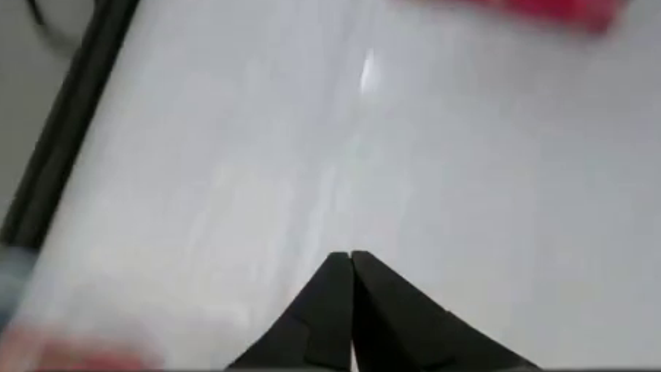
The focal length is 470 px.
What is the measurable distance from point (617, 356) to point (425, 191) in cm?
14.9

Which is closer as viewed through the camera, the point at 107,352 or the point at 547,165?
the point at 107,352

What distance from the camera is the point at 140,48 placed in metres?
0.358

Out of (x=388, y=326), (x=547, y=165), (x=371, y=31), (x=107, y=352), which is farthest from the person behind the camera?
(x=371, y=31)

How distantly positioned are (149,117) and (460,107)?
222 mm

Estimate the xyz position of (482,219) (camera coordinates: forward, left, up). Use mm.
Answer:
(311, -98, -22)

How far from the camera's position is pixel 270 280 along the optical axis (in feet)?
0.984

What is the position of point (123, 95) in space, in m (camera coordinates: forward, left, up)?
(0.345, 0.154, 0.067)

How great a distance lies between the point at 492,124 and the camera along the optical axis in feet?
1.089

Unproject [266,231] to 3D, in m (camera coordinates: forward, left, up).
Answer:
(0.310, 0.043, -0.030)

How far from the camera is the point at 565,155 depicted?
324mm

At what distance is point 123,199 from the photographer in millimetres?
319

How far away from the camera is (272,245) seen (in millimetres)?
307

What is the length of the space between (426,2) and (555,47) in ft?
0.324

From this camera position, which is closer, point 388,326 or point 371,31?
point 388,326

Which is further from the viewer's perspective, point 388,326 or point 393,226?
point 393,226

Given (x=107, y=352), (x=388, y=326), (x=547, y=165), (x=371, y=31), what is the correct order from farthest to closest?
(x=371, y=31), (x=547, y=165), (x=107, y=352), (x=388, y=326)

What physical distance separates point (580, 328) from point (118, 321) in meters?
0.285

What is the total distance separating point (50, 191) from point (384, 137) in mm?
230

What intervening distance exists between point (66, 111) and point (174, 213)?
0.361 ft

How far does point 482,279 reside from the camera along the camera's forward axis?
0.980ft

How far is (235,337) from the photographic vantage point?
0.948 feet

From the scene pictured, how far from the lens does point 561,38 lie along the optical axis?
1.157 feet
